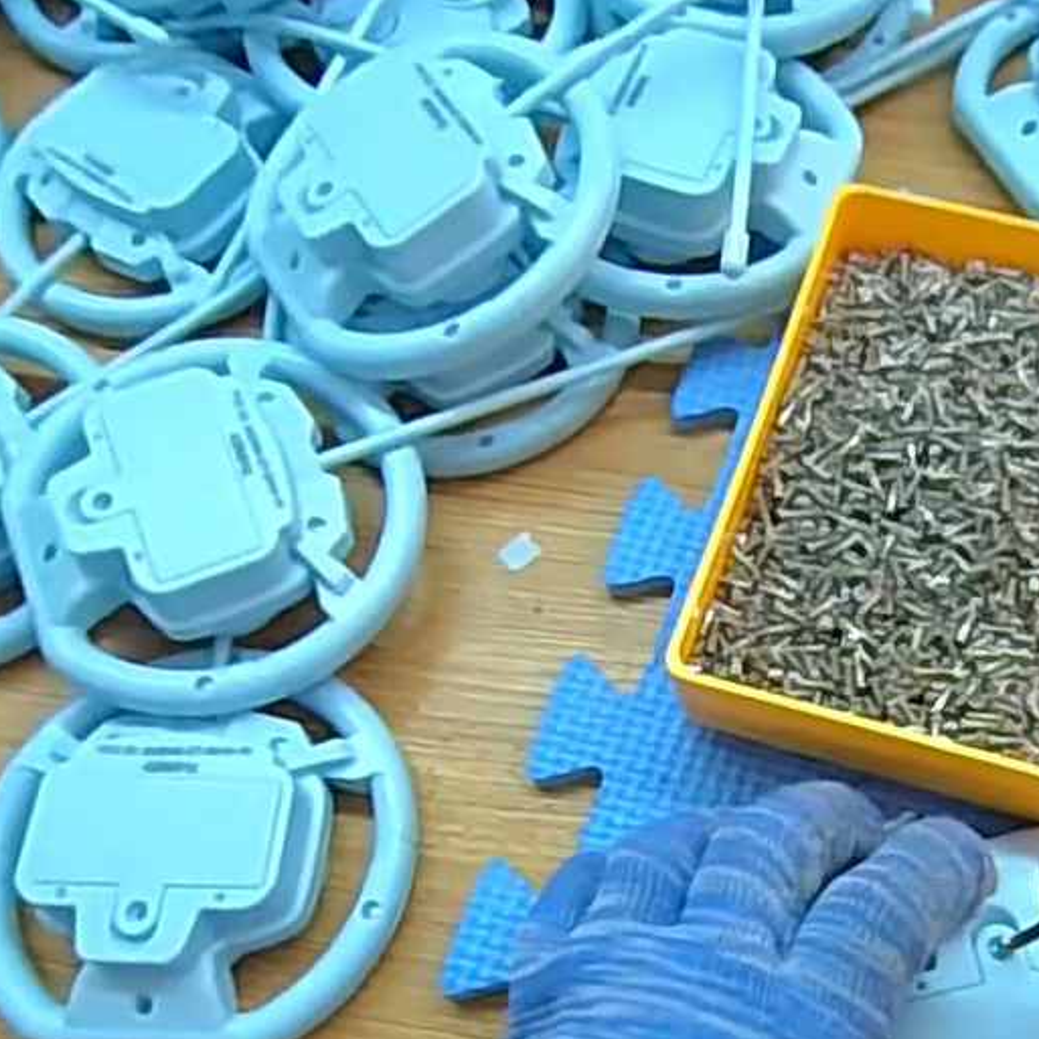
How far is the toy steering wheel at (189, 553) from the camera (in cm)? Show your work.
Edge pixels: (6, 530), (427, 530)
Actual size ≈ 10.8 cm
Apparent size = 427 - 6 = 421 px
Focal length ≈ 1250 px
Distance = focal length * actual size / apparent size = 1250 * 10.8 / 421 = 32.1 cm
